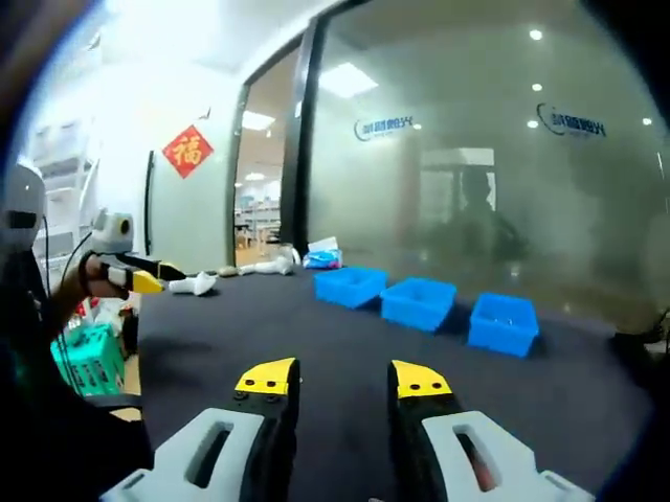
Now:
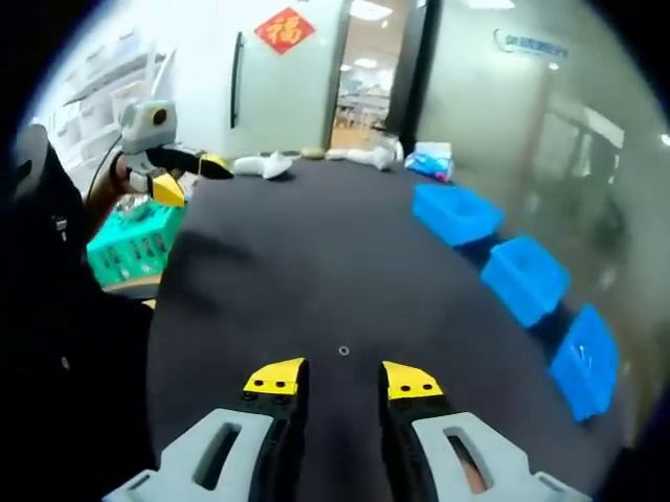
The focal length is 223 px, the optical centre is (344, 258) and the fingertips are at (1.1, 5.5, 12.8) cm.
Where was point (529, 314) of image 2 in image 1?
[432, 323]
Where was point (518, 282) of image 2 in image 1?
[415, 307]
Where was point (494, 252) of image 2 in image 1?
[383, 295]
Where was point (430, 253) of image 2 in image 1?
[339, 319]
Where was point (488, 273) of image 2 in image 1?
[386, 312]
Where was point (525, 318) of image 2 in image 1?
[429, 327]
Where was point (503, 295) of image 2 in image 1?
[405, 321]
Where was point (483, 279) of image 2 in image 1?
[385, 318]
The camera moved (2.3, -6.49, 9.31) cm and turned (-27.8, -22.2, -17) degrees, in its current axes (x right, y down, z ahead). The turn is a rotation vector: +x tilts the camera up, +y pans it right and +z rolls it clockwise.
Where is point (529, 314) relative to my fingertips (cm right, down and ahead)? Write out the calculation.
In image 1: (432, 323)
Lens distortion: too large to triangulate
Estimated depth ≈ 20.5 cm
Right of the camera ≈ 23.6 cm
Down from the camera ≈ 7.1 cm
Offset = (right, down, depth) − fingertips = (23.6, 7.1, 20.5) − (1.1, 5.5, 12.8) = (22.5, 1.6, 7.7) cm
If I closed now, would that point be between the fingertips? no
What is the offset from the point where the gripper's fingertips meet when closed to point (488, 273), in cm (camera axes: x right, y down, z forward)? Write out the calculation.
In image 1: (386, 312)
Lens distortion: large, but it mostly cancels out here
Corrected for the turn = (386, 312) rotated by (27.8, 22.2, 17) degrees = (483, 228)
Shift in y = 228 − 273 = -45 px
Pixels from centre = 228 − 258 = -30 px
Depth = (focal length × move down − pixels from centre × move ahead) / shift = (223 × (-6.49) − (-30) × 9.31) / (-45) = (-1447.27 − (-279.3)) / (-45) = -1167.97 / (-45) = 26.0 cm
Right of the camera ≈ 19.7 cm
Down from the camera ≈ 2.0 cm
Offset = (right, down, depth) − fingertips = (19.7, 2.0, 26.0) − (1.1, 5.5, 12.8) = (18.6, -3.5, 13.2) cm
If I closed now, would that point be between the fingertips? no
